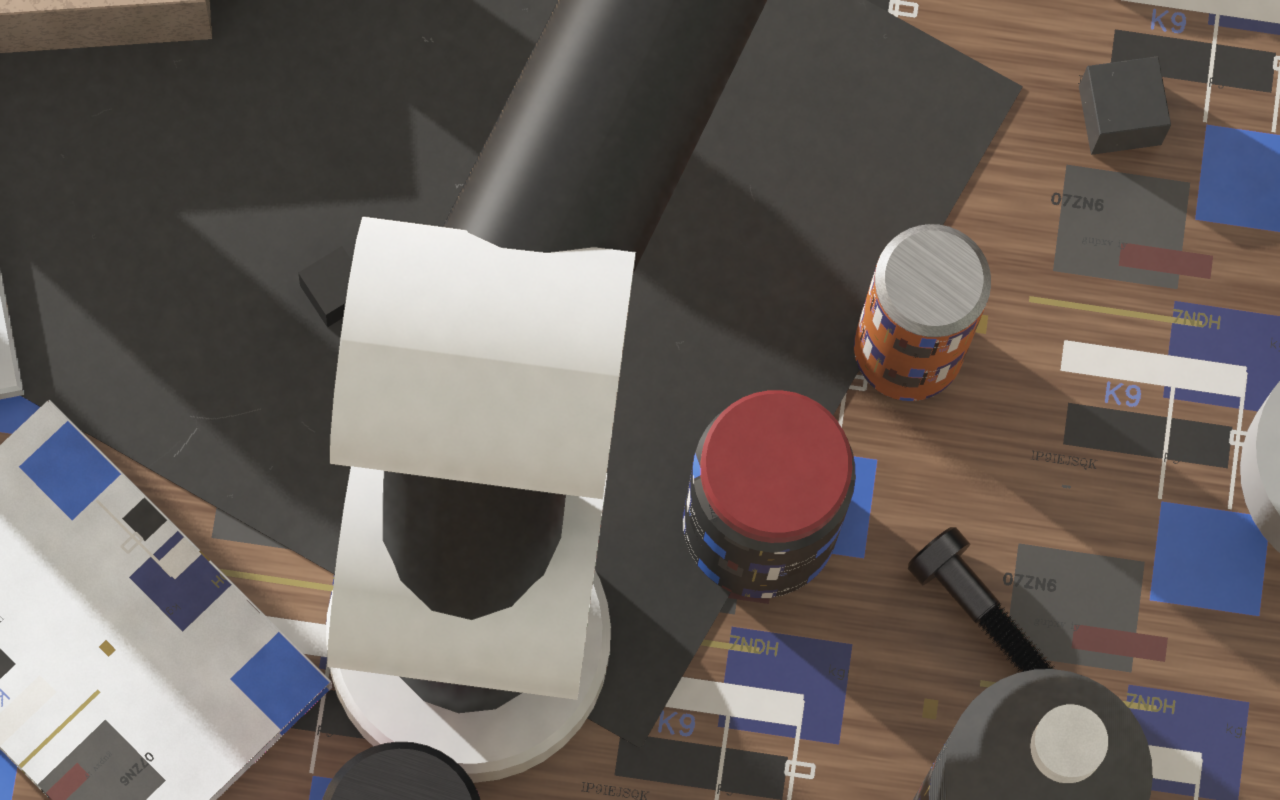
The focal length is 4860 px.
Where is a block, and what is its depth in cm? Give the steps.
Pixel: (1124, 105)
Edge pixels: (1118, 62), (1131, 148)
Size in the image = √((1131 - 1118)² + (148 - 62)²) = 87 px
Physical size ≈ 4.3 cm
Depth = focal length × physical size / size in the image = 4860 × 4.3 / 87 = 240.2 cm
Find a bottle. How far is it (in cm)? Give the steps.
Pixel: (1043, 744)
Edge pixels: (950, 734), (1143, 734)
Size in the image = 1143 - 950 = 193 px
Physical size ≈ 8.1 cm
Depth = focal length × physical size / size in the image = 4860 × 8.1 / 193 = 204.0 cm
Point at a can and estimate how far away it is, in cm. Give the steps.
Pixel: (921, 312)
Edge pixels: (869, 291), (974, 333)
Size in the image = √((974 - 869)² + (333 - 291)²) = 113 px
Physical size ≈ 5.2 cm
Depth = focal length × physical size / size in the image = 4860 × 5.2 / 113 = 223.6 cm
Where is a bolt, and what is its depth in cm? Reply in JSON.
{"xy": [974, 597], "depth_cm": 228.9}
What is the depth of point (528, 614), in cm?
207.5
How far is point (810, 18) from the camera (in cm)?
237.5
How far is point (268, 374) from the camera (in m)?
2.324
